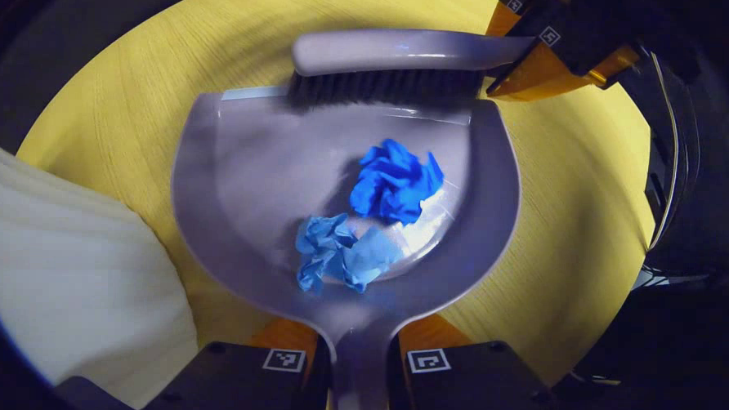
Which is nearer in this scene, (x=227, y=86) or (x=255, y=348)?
(x=255, y=348)

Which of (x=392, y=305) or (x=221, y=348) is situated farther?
(x=392, y=305)

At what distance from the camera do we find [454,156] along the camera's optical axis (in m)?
0.17

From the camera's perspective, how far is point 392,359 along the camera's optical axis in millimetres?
85

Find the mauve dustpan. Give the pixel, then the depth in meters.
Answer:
(242, 173), 0.151 meters

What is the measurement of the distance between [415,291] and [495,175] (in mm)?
95

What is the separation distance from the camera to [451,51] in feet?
0.33

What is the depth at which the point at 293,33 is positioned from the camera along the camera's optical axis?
7.20 inches

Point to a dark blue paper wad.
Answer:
(395, 181)

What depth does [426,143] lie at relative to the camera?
0.539ft

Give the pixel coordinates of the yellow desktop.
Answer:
[144,91]

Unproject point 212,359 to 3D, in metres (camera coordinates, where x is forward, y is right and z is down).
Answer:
(0.064, -0.052, 0.061)

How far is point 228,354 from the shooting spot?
0.07 meters

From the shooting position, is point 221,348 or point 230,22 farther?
point 230,22

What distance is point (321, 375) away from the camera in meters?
0.07

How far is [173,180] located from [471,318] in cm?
22.8

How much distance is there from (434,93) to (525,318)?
8.55 inches

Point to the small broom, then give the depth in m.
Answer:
(397,51), 0.102 m

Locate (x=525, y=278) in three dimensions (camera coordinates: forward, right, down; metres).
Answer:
(0.179, 0.134, 0.069)

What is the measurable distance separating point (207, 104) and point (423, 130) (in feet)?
0.49

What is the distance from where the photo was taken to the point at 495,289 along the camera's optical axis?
176 millimetres

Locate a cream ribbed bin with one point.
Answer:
(70, 263)

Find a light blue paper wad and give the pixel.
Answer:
[336, 253]
